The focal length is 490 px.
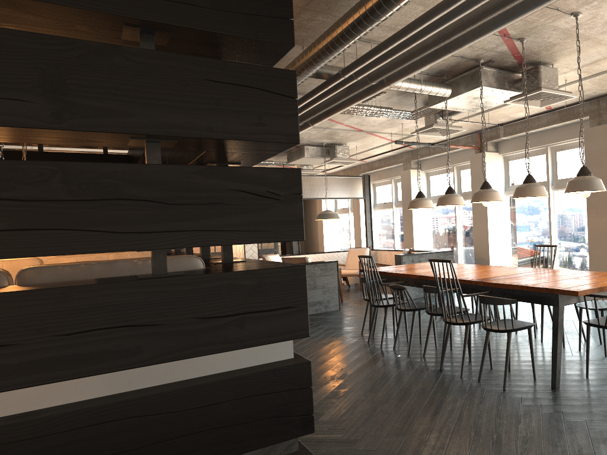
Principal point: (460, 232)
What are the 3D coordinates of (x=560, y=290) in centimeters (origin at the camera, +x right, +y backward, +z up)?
(78, -381, -44)

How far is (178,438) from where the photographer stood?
66.8 inches

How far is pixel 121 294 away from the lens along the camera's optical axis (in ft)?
5.26

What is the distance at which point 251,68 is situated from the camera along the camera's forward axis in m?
1.86

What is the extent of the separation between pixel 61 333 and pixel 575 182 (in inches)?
140

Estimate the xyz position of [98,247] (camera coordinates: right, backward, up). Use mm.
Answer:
(-1149, -1569, -49)

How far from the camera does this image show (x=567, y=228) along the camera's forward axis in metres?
8.50

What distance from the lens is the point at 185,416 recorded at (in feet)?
5.61

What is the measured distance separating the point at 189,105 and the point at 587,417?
2915mm

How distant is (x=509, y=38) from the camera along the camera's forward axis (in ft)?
15.7

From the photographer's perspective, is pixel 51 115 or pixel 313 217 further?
pixel 313 217

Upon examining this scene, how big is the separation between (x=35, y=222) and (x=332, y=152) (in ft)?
29.3

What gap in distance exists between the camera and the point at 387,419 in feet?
11.3

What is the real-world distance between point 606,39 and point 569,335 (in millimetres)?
3184

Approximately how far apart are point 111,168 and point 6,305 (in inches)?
19.3

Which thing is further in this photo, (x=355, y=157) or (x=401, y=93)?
(x=355, y=157)

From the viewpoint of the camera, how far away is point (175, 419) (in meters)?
1.69

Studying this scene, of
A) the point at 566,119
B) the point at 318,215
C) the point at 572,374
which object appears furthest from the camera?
the point at 318,215

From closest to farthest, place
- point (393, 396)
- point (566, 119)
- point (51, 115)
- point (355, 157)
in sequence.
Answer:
point (51, 115) < point (393, 396) < point (566, 119) < point (355, 157)

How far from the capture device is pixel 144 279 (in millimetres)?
1642

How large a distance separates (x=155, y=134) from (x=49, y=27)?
518 millimetres

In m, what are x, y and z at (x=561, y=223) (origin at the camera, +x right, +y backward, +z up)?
(1.77, -8.60, 0.16)
